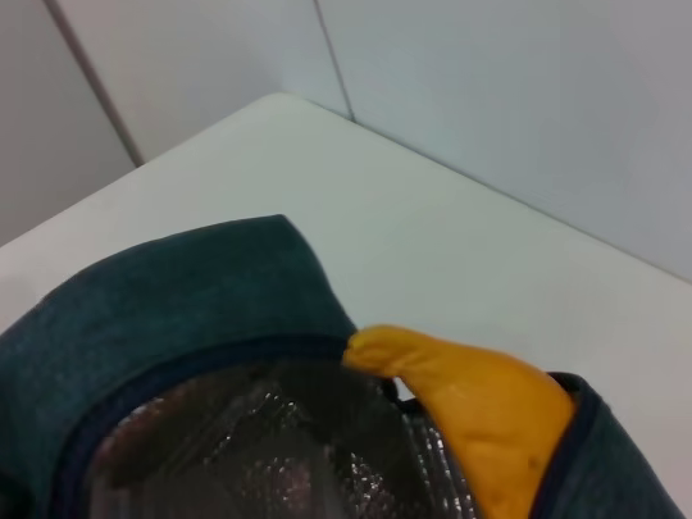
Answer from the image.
Depth to point (x=438, y=326), please. Give it in m.
Answer:
Estimated at 0.434 m.
Checking: how far is point (x=638, y=253) from my camera right now? Give it in m.
Answer:
0.433 m or so.
Okay, point (x=95, y=74) versus point (x=501, y=340): which one's closer to the camera?
Answer:
Point (x=501, y=340) is in front.
Range to point (x=401, y=308)? Give it in m.
Answer:
That's 0.453 m.
How far away from the viewer does point (x=620, y=221) sit? Give it in m.
Answer:
Looks like 0.427 m.
